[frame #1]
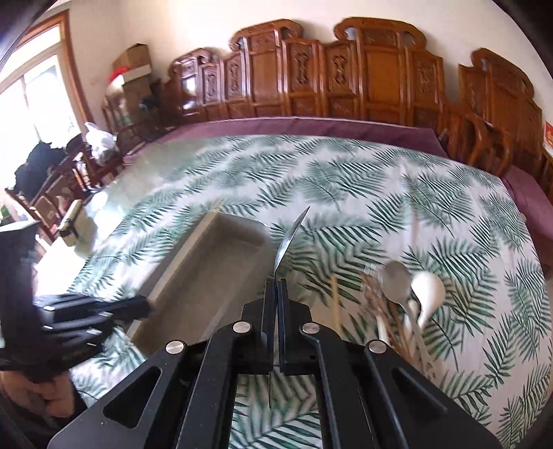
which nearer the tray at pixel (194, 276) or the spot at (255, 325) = spot at (255, 325)
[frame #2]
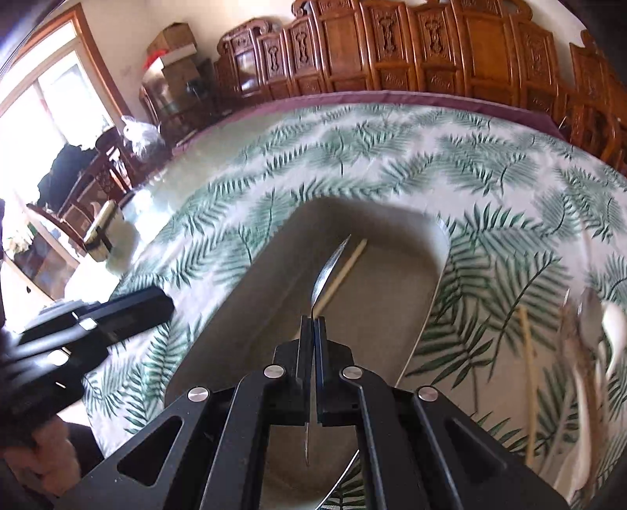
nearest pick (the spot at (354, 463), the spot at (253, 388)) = spot at (253, 388)
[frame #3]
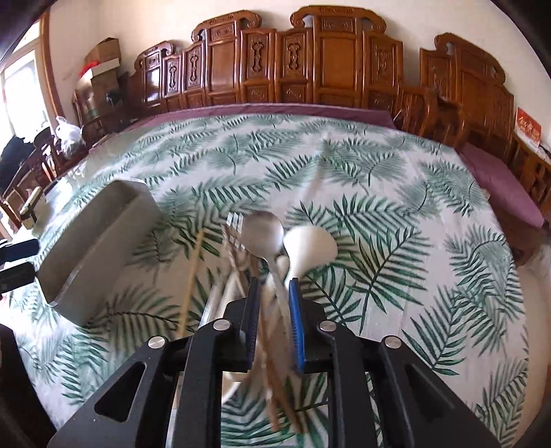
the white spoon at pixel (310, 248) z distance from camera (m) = 0.19
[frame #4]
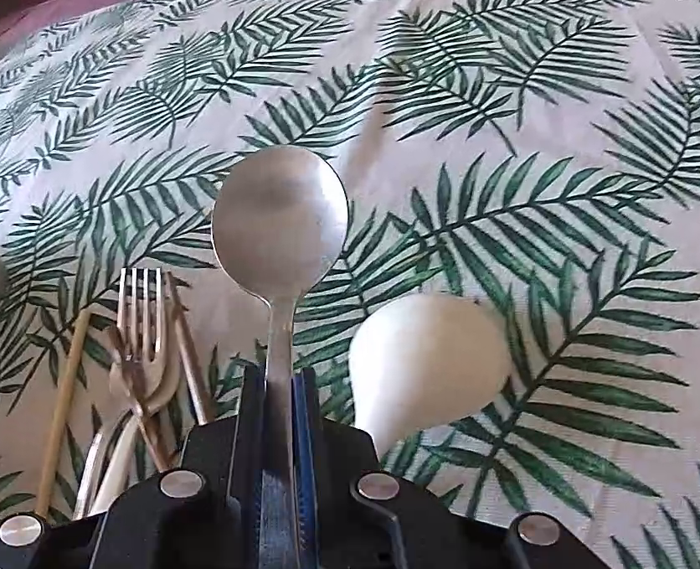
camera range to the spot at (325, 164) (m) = 0.16
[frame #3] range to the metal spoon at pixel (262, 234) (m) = 0.21
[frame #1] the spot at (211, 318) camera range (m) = 0.24
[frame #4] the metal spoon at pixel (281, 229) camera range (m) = 0.15
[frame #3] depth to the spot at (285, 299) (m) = 0.17
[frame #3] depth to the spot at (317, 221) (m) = 0.25
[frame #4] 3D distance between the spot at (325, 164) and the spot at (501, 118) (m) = 0.14
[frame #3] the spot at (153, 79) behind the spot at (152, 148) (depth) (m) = 0.71
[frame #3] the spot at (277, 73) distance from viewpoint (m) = 0.96
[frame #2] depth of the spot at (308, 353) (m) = 0.09
